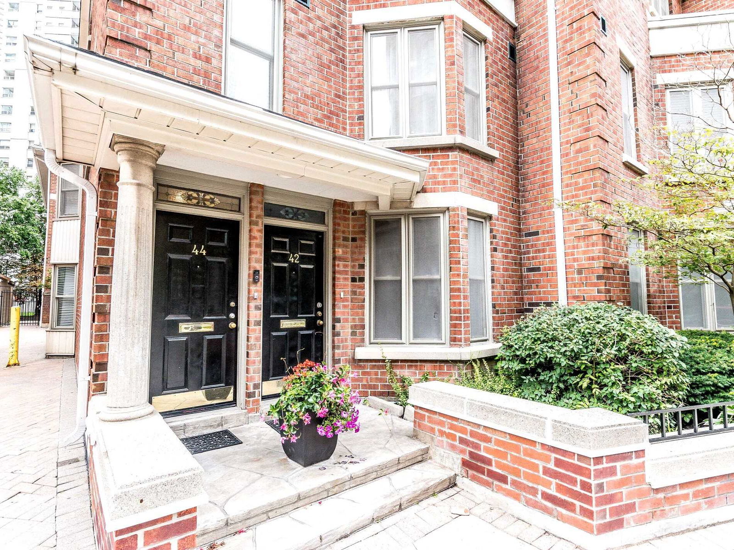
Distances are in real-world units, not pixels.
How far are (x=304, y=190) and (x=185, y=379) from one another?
98.9 inches

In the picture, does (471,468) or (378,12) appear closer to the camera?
(471,468)

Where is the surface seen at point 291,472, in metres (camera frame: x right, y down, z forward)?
(-0.60, 1.58, 3.07)

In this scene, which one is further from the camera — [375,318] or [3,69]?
[3,69]

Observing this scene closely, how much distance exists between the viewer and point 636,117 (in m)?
6.81

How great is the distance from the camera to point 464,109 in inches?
219

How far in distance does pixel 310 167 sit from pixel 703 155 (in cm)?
650

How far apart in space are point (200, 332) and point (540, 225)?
498cm

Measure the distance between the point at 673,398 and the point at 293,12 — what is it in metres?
6.20

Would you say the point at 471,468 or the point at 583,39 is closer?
the point at 471,468

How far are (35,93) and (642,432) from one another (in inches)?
182

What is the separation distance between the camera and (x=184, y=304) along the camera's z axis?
411 cm

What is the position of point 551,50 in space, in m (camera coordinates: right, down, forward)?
(2.79, -3.40, 5.82)

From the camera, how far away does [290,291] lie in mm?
4906

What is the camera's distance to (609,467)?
251cm

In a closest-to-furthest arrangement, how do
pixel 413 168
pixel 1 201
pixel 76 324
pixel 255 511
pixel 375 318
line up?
pixel 255 511, pixel 413 168, pixel 375 318, pixel 76 324, pixel 1 201

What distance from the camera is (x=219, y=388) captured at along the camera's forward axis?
4.26m

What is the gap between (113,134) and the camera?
2.93 m

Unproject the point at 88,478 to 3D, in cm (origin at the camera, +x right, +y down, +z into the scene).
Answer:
(-245, 179, 339)

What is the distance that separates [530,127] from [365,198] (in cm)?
309

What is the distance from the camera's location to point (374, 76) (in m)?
5.59

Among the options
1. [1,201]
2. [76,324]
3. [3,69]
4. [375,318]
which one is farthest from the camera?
[3,69]

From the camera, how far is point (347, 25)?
5590mm
